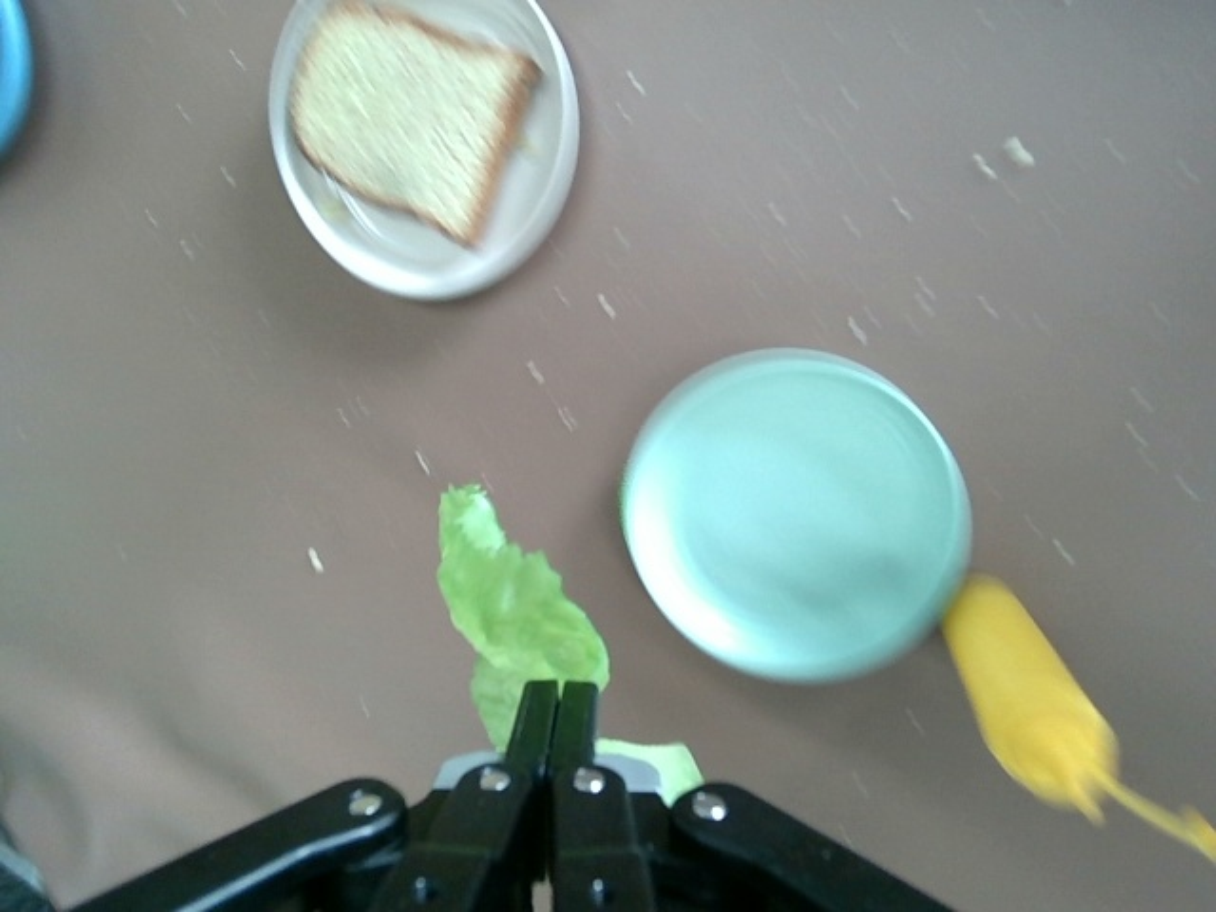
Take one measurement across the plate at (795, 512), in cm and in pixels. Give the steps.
Real size ≈ 19.9 cm
Edge pixels: (680, 631), (910, 401)
Size in pixels = √((910 - 680)² + (631 - 401)²) = 325 px
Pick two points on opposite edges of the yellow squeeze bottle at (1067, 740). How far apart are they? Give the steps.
Real size ≈ 4.6 cm
Edge pixels: (1018, 782), (1099, 713)
Size in pixels = √((1099 - 1018)² + (782 - 713)²) = 106 px
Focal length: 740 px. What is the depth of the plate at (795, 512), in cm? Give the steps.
Depth = focal length × real size / size in pixels = 740 × 19.9 / 325 = 45.3 cm
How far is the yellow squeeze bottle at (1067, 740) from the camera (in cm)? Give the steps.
Depth = focal length × real size / size in pixels = 740 × 4.6 / 106 = 32.1 cm
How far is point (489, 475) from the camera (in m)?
0.512
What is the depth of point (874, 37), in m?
0.399
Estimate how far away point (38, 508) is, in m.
0.620
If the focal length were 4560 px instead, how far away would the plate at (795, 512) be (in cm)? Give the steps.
Depth = focal length × real size / size in pixels = 4560 × 19.9 / 325 = 279.2 cm
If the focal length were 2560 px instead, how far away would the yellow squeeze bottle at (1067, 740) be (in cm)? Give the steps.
Depth = focal length × real size / size in pixels = 2560 × 4.6 / 106 = 111.1 cm
